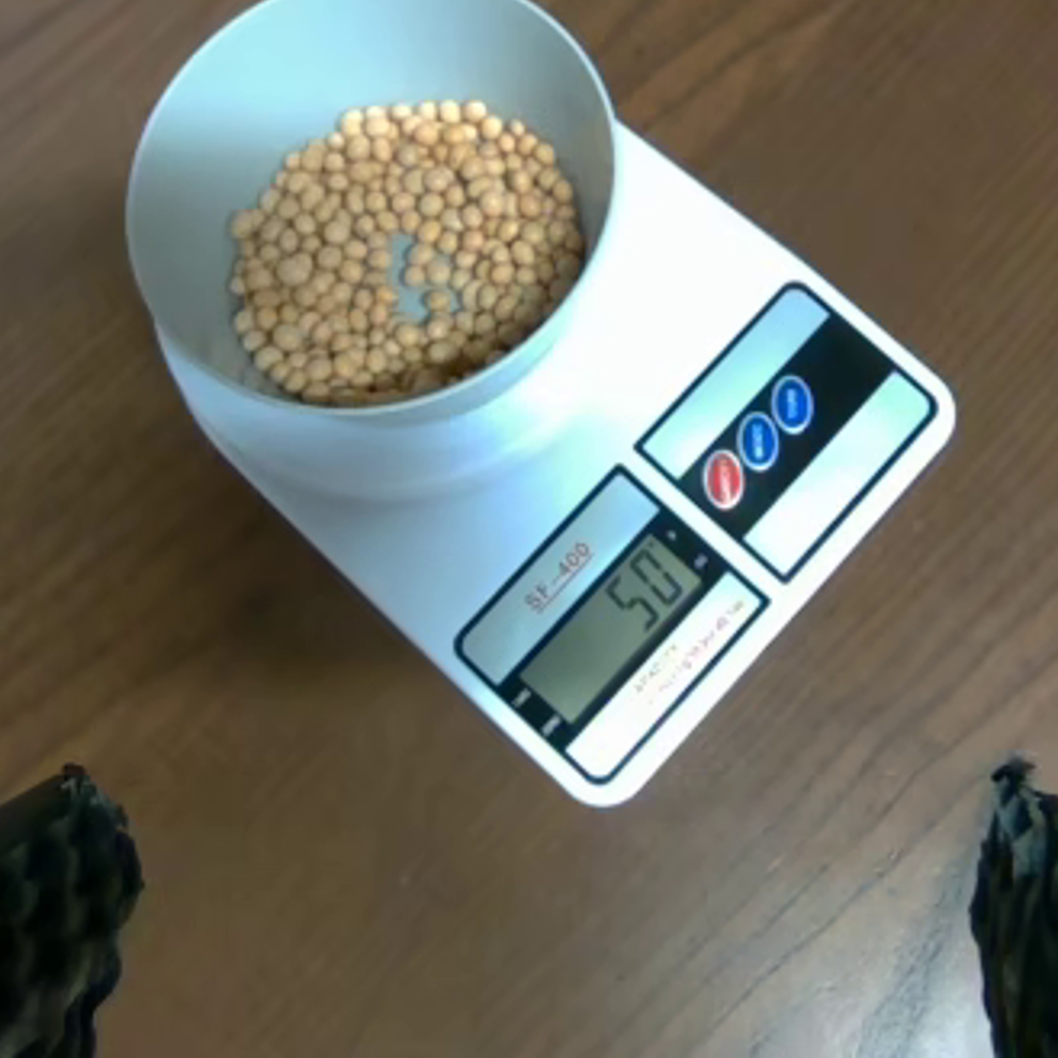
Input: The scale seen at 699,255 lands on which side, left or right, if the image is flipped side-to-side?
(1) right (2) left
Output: 2
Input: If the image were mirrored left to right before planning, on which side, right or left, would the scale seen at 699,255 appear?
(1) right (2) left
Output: 2
